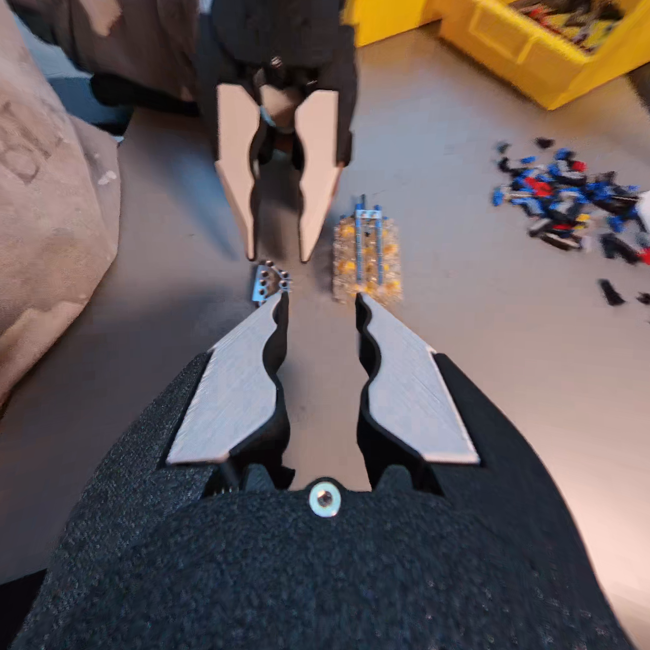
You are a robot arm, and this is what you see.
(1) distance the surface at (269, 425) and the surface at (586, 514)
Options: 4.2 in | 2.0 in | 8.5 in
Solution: 8.5 in
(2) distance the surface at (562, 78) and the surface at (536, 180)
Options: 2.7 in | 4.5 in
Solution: 4.5 in
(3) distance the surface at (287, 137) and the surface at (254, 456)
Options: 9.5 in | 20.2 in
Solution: 9.5 in
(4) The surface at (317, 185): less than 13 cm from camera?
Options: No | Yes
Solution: No
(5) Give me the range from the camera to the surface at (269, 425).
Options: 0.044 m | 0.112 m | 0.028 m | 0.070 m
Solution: 0.070 m
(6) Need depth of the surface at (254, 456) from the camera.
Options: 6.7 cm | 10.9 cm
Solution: 6.7 cm
